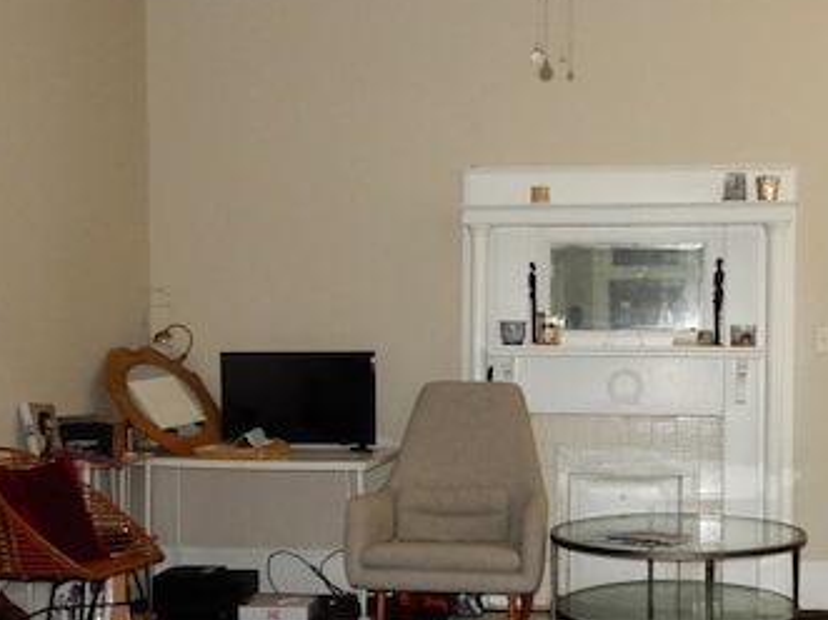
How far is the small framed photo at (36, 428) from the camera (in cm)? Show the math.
Opposite edges: (38, 401), (38, 454)
Actual span ≈ 20.4 cm
Span in pixels = 454 - 401 = 53 px
Focal length ≈ 1210 px
Distance from the camera = focal length × actual span / span in pixels = 1210 × 20.4 / 53 = 465.7 cm
